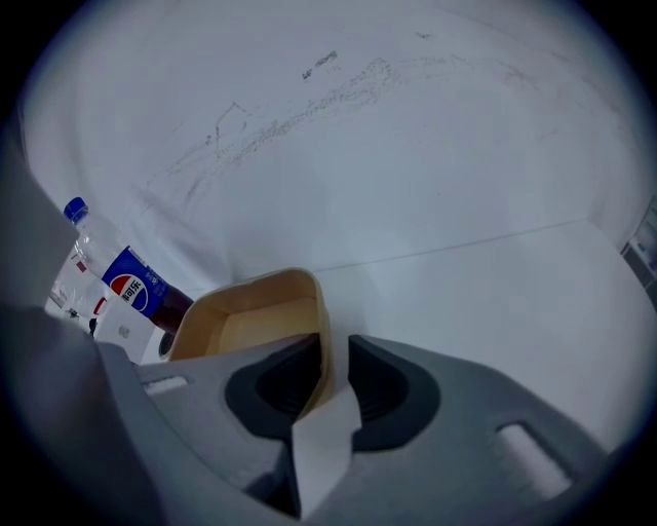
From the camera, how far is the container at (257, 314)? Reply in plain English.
The estimated depth of the container at (257, 314) from the camera is 14.9cm.
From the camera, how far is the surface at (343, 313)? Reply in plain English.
The estimated depth of the surface at (343, 313) from the camera is 13.8cm.
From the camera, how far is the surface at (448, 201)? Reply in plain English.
The estimated depth of the surface at (448, 201) from the camera is 11.0cm.
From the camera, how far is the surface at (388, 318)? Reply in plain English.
The estimated depth of the surface at (388, 318) from the camera is 12.2cm.
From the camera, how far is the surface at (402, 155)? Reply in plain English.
The estimated depth of the surface at (402, 155) from the camera is 9.2cm.
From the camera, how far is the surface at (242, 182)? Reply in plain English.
The estimated depth of the surface at (242, 182) from the camera is 11.2cm.
